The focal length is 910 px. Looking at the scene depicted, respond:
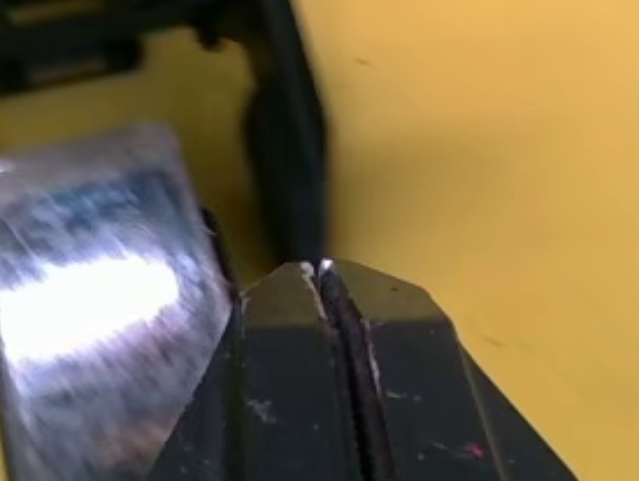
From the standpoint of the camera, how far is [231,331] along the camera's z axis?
7.9 cm

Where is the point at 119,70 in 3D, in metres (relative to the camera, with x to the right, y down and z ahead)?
(-0.049, -0.041, 0.215)

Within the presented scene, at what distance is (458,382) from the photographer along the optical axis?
0.073m

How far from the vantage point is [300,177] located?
0.618 feet

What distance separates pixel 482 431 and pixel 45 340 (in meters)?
0.098

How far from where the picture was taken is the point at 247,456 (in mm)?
64

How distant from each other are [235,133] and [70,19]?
0.046 metres

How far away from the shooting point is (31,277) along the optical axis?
0.153 metres

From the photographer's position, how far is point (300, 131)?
18.9 centimetres

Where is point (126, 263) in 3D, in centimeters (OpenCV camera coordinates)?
(-3.4, 0.4, 15.6)

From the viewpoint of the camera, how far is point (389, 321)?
77mm

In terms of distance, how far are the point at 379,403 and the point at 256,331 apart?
0.012 meters

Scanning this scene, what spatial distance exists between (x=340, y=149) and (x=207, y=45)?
4.1 centimetres

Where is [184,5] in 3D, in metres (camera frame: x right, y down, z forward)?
(-0.030, -0.052, 0.197)

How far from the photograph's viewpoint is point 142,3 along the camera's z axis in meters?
0.191

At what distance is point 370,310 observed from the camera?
0.079 m

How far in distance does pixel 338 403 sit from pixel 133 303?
9.0 centimetres
